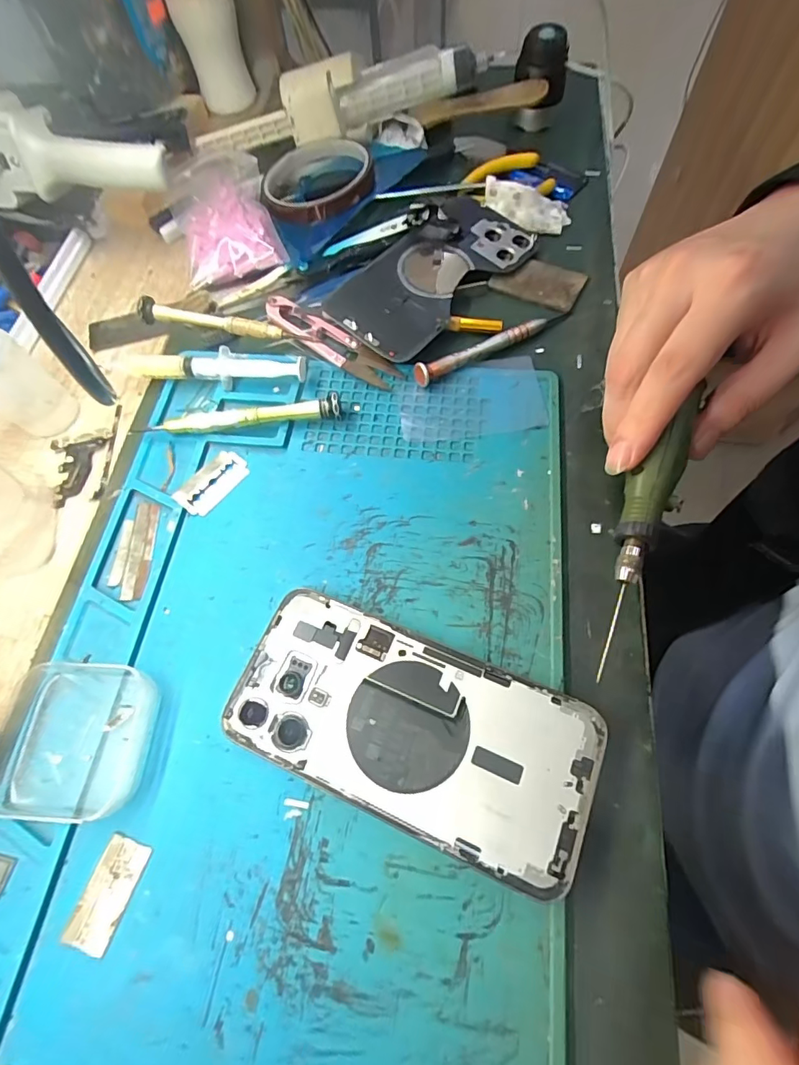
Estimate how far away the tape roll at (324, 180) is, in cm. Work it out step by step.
Edge pixels: (261, 197), (372, 160)
True size: about 8.9 cm
Size in pixels = sqrt((372 - 261)^2 + (197 - 160)^2) = 117 px
Focal length: about 470 px
Distance = focal length * true size / size in pixels = 470 * 8.9 / 117 = 35.8 cm
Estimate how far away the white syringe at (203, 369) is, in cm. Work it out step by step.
Edge pixels: (102, 359), (306, 375)
True size: about 12.8 cm
Size in pixels = sqrt((306 - 102)^2 + (375 - 359)^2) = 205 px
Distance = focal length * true size / size in pixels = 470 * 12.8 / 205 = 29.3 cm
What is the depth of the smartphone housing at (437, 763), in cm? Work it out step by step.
Edge pixels: (253, 654), (588, 821)
True size: about 16.7 cm
Size in pixels = sqrt((588 - 253)^2 + (821 - 654)^2) = 374 px
Distance = focal length * true size / size in pixels = 470 * 16.7 / 374 = 21.0 cm
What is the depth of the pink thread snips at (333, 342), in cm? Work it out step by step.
Edge pixels: (266, 302), (401, 378)
True size: about 9.9 cm
Size in pixels = sqrt((401 - 266)^2 + (378 - 302)^2) = 155 px
Distance = focal length * true size / size in pixels = 470 * 9.9 / 155 = 30.0 cm
